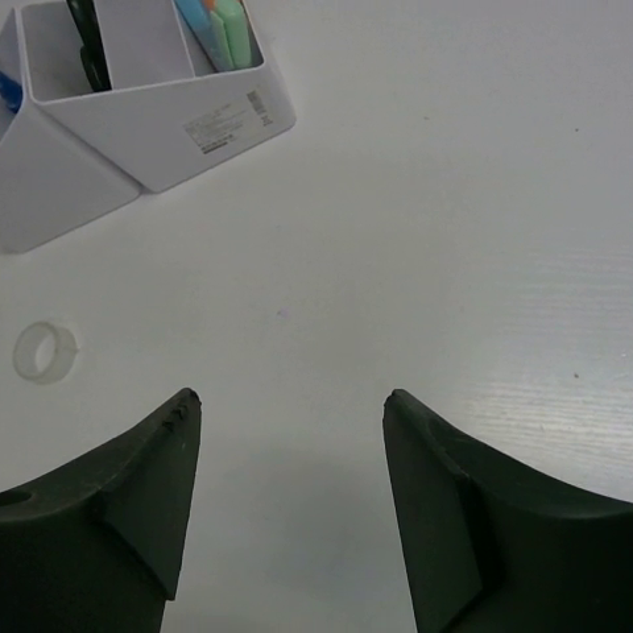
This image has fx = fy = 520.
Question: From the fingertips, how far forward (along the gripper axis) is the small dark-printed label at (215, 123)? Reply in plain English.
Answer: 294 mm.

Question: Give the along-axis distance from the fingertip plane to the pale lilac-white plastic desk organiser at (133, 132). Reply in plain English.
Answer: Still 274 mm.

Question: Am I to the right of the blue-capped bottle at (1, 90), meaning I should slide left?
Answer: Yes.

Question: Would a 170 mm advance of the TCP along its approach vector fall short of the blue-capped bottle at (1, 90)?
Answer: Yes.

Question: Checking alignment with the pale lilac-white plastic desk organiser at (133, 132): does the arm go left or right? Reply in plain English.
Answer: Confirmed: left.

Question: How far do I shift left or right to line up with the small dark-printed label at (215, 123)? Reply in plain English.
Answer: For the small dark-printed label at (215, 123): 58 mm left.

